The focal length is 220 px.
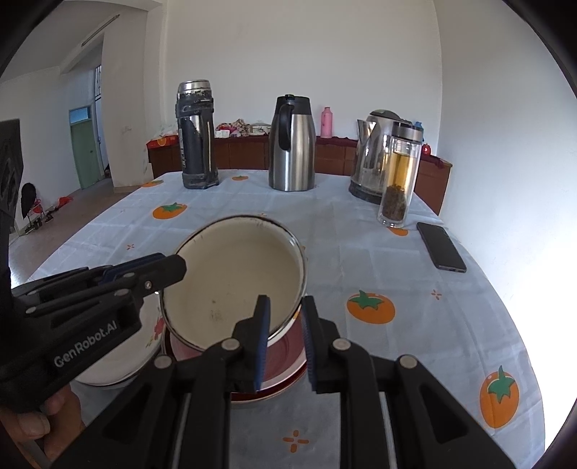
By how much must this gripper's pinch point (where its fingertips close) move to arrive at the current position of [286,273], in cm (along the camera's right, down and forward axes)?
(0.2, -1.9, 2.1)

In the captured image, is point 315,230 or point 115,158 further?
point 115,158

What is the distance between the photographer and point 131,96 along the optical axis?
7.282 feet

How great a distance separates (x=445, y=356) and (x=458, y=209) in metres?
2.238

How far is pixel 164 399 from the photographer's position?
4.9 cm

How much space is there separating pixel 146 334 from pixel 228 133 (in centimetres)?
254.1

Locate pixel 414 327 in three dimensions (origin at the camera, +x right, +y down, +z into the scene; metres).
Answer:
(0.159, 0.096, 0.220)

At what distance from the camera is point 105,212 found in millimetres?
507

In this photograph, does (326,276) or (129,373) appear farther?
(326,276)

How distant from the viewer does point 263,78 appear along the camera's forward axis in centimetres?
202.9

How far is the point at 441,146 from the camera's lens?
75.43 inches

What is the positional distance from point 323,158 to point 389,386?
229.5 centimetres

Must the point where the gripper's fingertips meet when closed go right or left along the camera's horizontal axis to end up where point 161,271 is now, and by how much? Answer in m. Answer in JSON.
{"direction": "left", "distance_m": 0.075}

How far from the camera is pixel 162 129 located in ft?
7.423

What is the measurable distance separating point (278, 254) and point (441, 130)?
2.896 meters

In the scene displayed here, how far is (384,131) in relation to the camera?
45.5 centimetres

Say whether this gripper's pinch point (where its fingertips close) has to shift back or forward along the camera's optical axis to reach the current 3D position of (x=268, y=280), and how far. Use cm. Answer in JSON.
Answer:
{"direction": "forward", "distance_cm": 2.7}

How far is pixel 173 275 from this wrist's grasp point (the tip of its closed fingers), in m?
0.074

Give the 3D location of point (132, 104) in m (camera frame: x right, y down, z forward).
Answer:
(-2.310, -2.212, 2.287)

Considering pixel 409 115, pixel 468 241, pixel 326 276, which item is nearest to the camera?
pixel 326 276

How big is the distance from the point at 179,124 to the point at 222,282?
578 millimetres

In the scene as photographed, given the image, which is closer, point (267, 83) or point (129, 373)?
point (129, 373)

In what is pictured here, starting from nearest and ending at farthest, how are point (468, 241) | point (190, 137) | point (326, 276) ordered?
1. point (326, 276)
2. point (190, 137)
3. point (468, 241)

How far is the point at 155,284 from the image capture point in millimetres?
115

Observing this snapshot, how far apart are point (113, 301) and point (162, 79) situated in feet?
11.569

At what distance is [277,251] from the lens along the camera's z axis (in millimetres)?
161

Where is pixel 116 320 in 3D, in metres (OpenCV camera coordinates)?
(-0.065, 0.029, 0.065)
